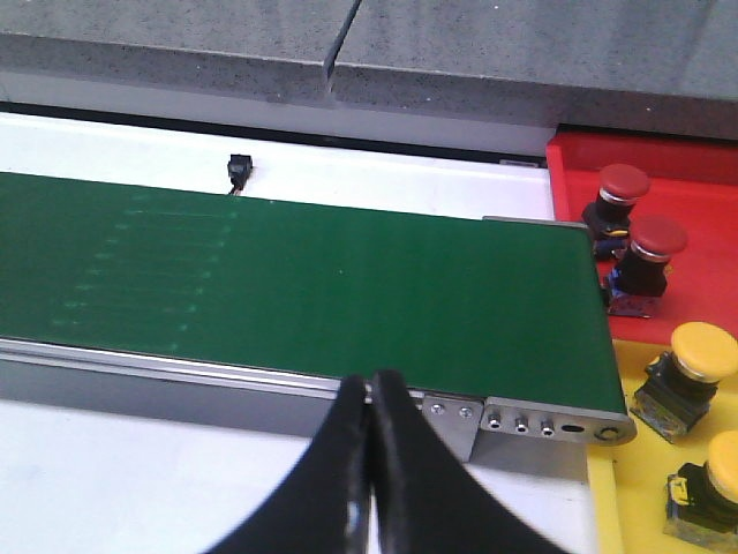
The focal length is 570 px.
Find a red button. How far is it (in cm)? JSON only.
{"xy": [620, 179], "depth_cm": 43.5}
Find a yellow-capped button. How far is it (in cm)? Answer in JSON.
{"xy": [706, 349], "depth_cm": 32.7}
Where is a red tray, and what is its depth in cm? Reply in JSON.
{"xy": [693, 173], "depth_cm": 54.8}
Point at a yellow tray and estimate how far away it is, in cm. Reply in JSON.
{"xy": [629, 473], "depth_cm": 35.3}
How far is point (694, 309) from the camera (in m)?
0.445
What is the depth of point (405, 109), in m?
0.544
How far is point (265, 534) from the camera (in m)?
0.064
